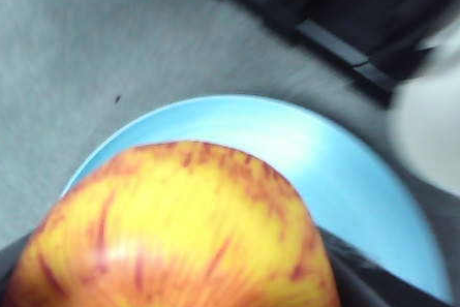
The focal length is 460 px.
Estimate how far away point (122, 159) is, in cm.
9.7
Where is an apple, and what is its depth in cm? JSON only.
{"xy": [185, 247], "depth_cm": 8.1}
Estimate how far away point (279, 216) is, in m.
0.088
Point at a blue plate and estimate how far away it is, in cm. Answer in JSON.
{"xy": [355, 197], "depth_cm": 23.7}
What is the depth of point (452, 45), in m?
0.219
